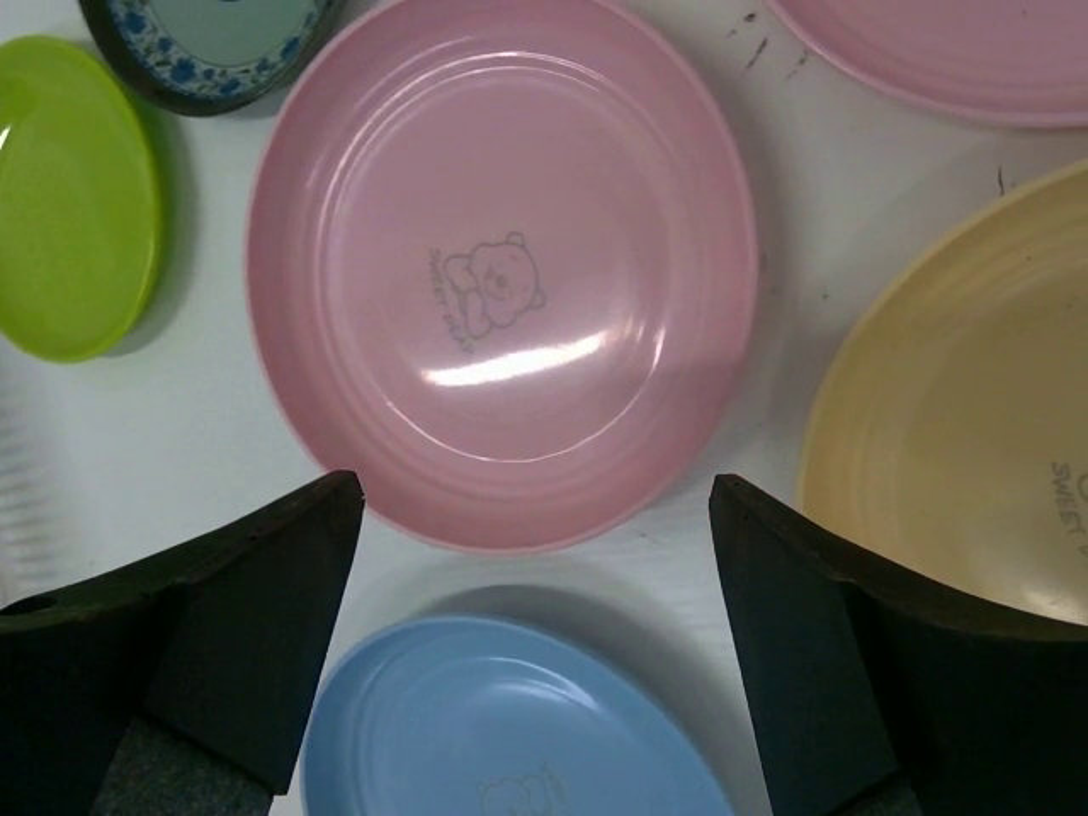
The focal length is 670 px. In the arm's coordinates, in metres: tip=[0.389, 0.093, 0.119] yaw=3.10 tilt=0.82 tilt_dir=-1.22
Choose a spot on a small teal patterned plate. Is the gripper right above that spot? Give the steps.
Small teal patterned plate: pixel (201, 58)
Spot straight below the gripper: (651, 422)
Error right in the image ≈ -0.200 m
Error up in the image ≈ 0.149 m
Image right, in the arm's axes = (cos(yaw), sin(yaw)) = (cos(3.10), sin(3.10)) = (-0.999, 0.042)
Image up, in the arm's axes = (-sin(yaw), cos(yaw)) = (-0.042, -0.999)
Move = error right × image right + error up × image up = -0.200 × (-0.999, 0.042) + 0.149 × (-0.042, -0.999) = (0.194, -0.157) m
New position = tip + move = (0.389, 0.093) + (0.194, -0.157) = (0.583, -0.064) m
Distance to move = √(0.194² + (-0.157)²) = 0.250 m
Lined up (within 0.02 m)? 0.250 ≥ 0.02, so no
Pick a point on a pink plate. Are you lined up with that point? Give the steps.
Pink plate: pixel (504, 254)
Spot straight below the gripper: (651, 422)
Error right in the image ≈ -0.058 m
Error up in the image ≈ 0.061 m
Image right, in the arm's axes = (cos(yaw), sin(yaw)) = (cos(3.10), sin(3.10)) = (-0.999, 0.042)
Image up, in the arm's axes = (-sin(yaw), cos(yaw)) = (-0.042, -0.999)
Move = error right × image right + error up × image up = -0.058 × (-0.999, 0.042) + 0.061 × (-0.042, -0.999) = (0.055, -0.063) m
New position = tip + move = (0.389, 0.093) + (0.055, -0.063) = (0.444, 0.030) m
Distance to move = √(0.055² + (-0.063)²) = 0.084 m
Lined up (within 0.02 m)? 0.084 ≥ 0.02, so no
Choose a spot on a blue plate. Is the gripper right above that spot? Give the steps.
Blue plate: pixel (447, 714)
Spot straight below the gripper: (651, 422)
Error right in the image ≈ -0.086 m
Error up in the image ≈ -0.136 m
Image right, in the arm's axes = (cos(yaw), sin(yaw)) = (cos(3.10), sin(3.10)) = (-0.999, 0.042)
Image up, in the arm's axes = (-sin(yaw), cos(yaw)) = (-0.042, -0.999)
Move = error right × image right + error up × image up = -0.086 × (-0.999, 0.042) + (-0.136) × (-0.042, -0.999) = (0.092, 0.132) m
New position = tip + move = (0.389, 0.093) + (0.092, 0.132) = (0.481, 0.225) m
Distance to move = √(0.092² + 0.132²) = 0.161 m
Lined up (within 0.02 m)? 0.161 ≥ 0.02, so no
